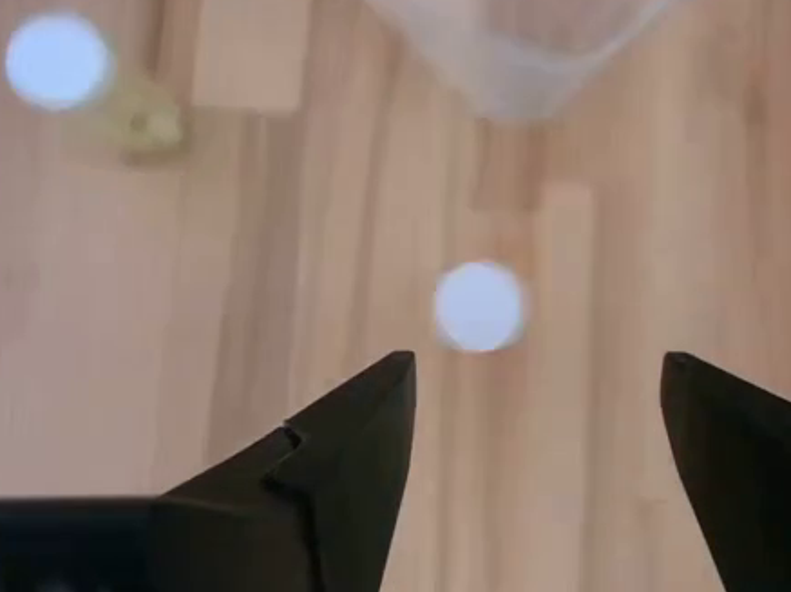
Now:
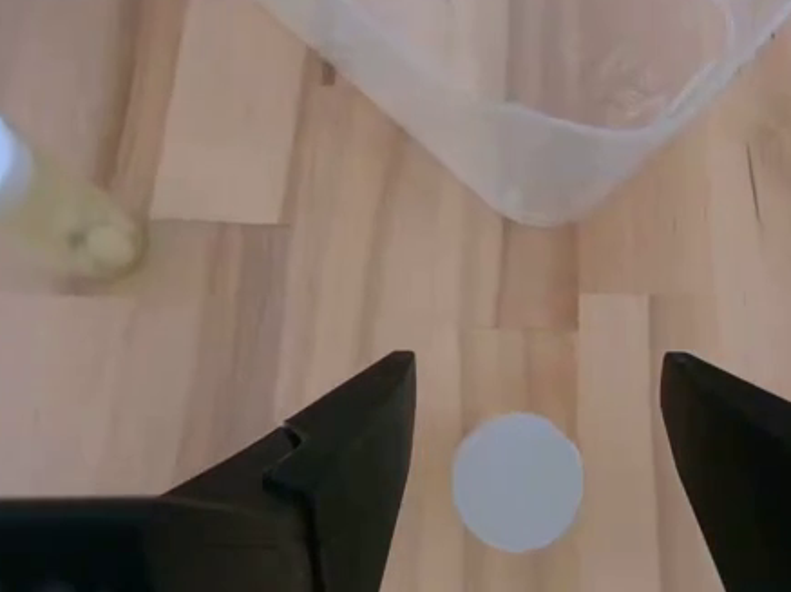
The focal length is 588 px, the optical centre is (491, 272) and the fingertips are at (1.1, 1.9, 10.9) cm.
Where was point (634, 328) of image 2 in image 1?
[585, 214]
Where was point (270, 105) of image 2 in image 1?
[287, 10]
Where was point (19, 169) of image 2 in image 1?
[108, 71]
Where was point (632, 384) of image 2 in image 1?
[579, 262]
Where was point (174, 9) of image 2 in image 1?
out of view
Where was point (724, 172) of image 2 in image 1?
[668, 83]
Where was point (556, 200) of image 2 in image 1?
[524, 107]
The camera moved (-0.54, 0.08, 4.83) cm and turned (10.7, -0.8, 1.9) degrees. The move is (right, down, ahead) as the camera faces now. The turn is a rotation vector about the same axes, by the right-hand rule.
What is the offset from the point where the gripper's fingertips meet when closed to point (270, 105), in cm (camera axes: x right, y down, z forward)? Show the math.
Same point in image 1: (287, 10)
Lens distortion: small
Corrected for the turn = (287, 10) rotated by (-10.7, 0.8, -1.9) degrees = (302, 140)
Parallax in y = 140 - 105 = 35 px
Pixels from centre = 140 - 272 = -132 px
Depth = (focal length * move down - pixels from centre * move ahead) / parallax = (588 * 0.08 - (-132) * 4.83) / 35 = (47.04 - (-637.56)) / 35 = 684.6 / 35 = 19.6 cm
Right of the camera = (x - centre x) * depth / focal length = (270 - 491) * 19.6 / 588 = -7.4 cm
Down from the camera = (y - centre y) * depth / focal length = (105 - 272) * 19.6 / 588 = -5.6 cm
From the fingertips = (right, down, depth) - fingertips = (-7.4, -5.6, 19.6) - (1.1, 1.9, 10.9) = (-8.5, -7.5, 8.7) cm
Between the fingers? no
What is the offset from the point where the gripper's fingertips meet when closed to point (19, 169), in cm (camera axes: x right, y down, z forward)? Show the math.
Same point in image 1: (108, 71)
Lens distortion: small
Corrected for the turn = (108, 71) rotated by (-10.7, 0.8, -1.9) degrees = (131, 201)
Parallax in x = 131 - 19 = 112 px
Pixels from centre = 131 - 491 = -360 px
Depth = (focal length * move right - pixels from centre * move ahead) / parallax = (588 * (-0.54) - (-360) * 4.83) / 112 = (-317.52 - (-1738.8)) / 112 = 1421.28 / 112 = 12.7 cm
Right of the camera: about -10.4 cm
Down from the camera: about -2.3 cm
From the fingertips = (right, down, depth) - fingertips = (-10.4, -2.3, 12.7) - (1.1, 1.9, 10.9) = (-11.5, -4.2, 1.8) cm
Between the fingers? no
